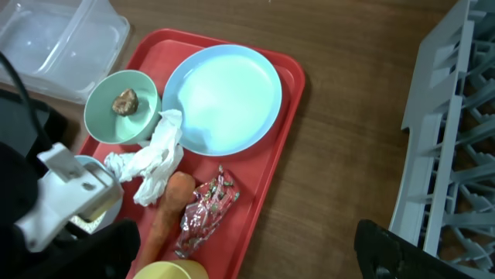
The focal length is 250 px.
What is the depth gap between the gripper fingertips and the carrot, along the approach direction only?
Approx. 0.20 metres.

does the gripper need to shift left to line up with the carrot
Yes.

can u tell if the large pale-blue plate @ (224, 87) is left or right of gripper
Left.

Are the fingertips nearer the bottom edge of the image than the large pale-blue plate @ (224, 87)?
Yes.

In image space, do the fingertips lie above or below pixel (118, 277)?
Above.

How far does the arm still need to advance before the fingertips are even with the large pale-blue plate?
Approx. 0.33 metres.

